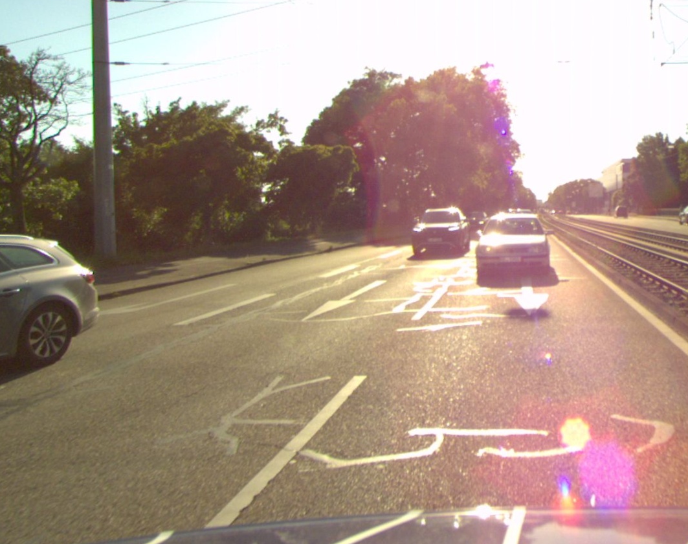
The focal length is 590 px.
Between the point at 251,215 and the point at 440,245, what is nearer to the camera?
the point at 440,245

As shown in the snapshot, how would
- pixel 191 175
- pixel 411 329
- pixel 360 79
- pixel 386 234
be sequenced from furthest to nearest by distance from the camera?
pixel 360 79, pixel 386 234, pixel 191 175, pixel 411 329

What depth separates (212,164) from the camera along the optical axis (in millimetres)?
22813

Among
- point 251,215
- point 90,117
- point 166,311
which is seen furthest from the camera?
point 251,215

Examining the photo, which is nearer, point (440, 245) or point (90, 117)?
point (90, 117)

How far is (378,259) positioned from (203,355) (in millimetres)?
13140

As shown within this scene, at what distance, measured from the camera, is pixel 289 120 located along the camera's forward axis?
104 ft

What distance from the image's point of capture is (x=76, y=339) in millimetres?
8017

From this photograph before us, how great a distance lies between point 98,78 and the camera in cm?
1878

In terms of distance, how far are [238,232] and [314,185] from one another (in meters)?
4.55

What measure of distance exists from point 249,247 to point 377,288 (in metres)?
13.9

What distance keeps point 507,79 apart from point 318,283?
216ft

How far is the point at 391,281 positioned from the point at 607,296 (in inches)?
229

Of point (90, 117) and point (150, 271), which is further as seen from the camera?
point (150, 271)

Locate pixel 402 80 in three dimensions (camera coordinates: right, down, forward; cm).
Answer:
(650, -2064, 6324)

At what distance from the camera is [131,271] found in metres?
18.6

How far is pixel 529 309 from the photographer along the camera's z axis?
30.1 ft

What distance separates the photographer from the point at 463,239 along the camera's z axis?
20818 millimetres

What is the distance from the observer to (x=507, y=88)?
231 ft

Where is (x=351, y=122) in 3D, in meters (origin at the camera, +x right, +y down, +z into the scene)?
(1.21, -15.25, 61.29)

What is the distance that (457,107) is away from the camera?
57.1 m

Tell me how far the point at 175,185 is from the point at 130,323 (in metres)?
13.6

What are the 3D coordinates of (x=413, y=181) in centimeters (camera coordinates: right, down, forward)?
(624, -775, 5100)
